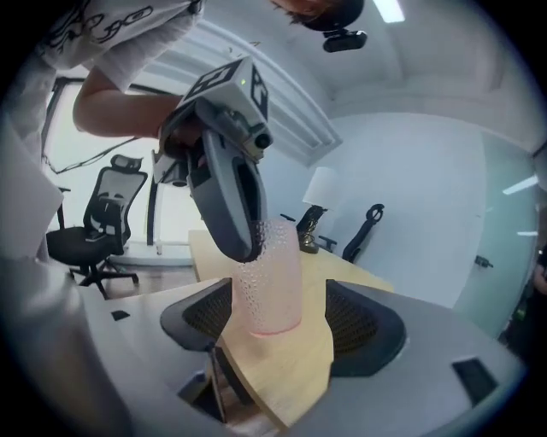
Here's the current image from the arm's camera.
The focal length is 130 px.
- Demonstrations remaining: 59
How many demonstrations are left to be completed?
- 59 demonstrations
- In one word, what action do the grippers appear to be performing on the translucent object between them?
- Grasping
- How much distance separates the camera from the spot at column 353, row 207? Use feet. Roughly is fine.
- 5ft.
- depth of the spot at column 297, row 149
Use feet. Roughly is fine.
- 6ft.
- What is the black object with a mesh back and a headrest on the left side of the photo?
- An office chair
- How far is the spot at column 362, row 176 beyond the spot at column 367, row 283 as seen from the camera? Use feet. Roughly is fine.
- 3ft.
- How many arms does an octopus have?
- Eight arms
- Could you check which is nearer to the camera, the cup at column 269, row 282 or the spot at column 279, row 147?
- The cup at column 269, row 282.
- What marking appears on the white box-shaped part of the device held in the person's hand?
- It bears a black-and-white square marker pattern.
